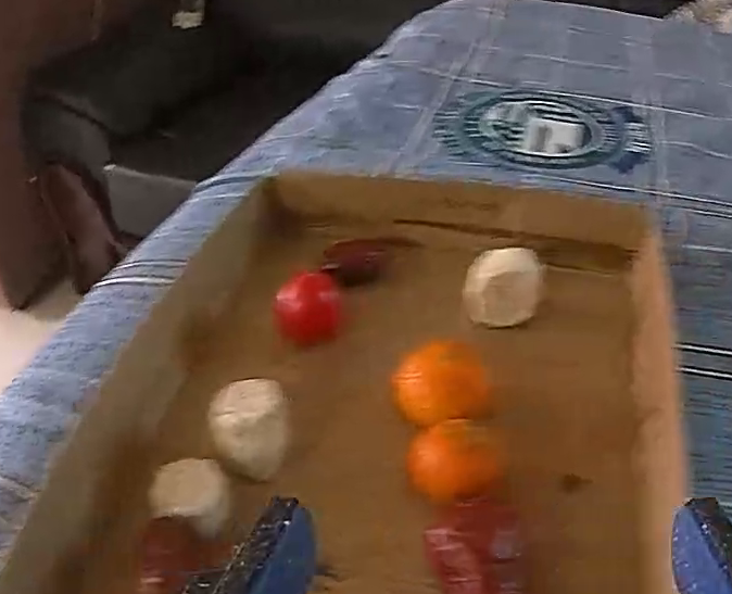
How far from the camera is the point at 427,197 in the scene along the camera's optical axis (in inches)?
13.39

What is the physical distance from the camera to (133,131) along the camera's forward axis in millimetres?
1309

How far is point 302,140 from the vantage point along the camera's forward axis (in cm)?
44.7

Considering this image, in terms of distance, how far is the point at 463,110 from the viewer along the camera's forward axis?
48.8cm

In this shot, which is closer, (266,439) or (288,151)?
(266,439)

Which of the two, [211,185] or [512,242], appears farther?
[211,185]

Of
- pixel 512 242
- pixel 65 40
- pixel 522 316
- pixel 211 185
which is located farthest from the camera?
pixel 65 40

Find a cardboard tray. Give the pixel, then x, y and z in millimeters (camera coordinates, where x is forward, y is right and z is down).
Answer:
(657,472), at (214, 102, 62)

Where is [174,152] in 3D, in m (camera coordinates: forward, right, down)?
(1.278, -0.388, -0.285)

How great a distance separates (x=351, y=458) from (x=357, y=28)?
1368 millimetres

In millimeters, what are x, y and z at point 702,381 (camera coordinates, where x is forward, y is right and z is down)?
(271, 150, 38)

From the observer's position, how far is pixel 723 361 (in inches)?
11.03

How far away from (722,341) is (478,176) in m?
0.188

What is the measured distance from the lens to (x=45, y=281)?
5.235ft

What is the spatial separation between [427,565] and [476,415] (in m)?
0.062

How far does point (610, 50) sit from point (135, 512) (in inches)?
22.69

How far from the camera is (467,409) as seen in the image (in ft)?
0.806

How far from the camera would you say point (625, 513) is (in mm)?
222
